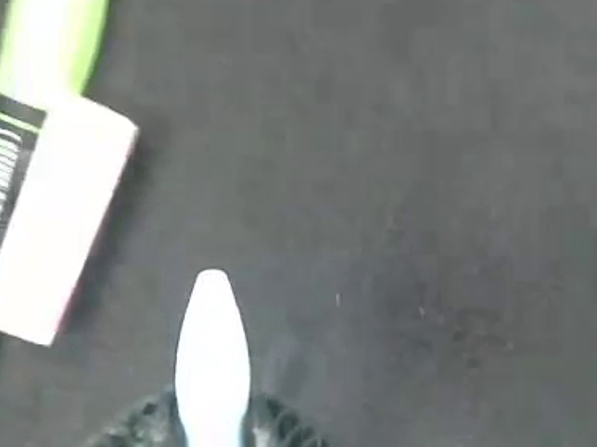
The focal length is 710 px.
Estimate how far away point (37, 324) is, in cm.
18.4
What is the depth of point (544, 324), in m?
0.21
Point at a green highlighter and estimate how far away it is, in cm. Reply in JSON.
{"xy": [56, 19], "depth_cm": 17.0}
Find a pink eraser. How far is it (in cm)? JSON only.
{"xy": [87, 141], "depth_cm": 17.5}
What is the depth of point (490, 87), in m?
0.19
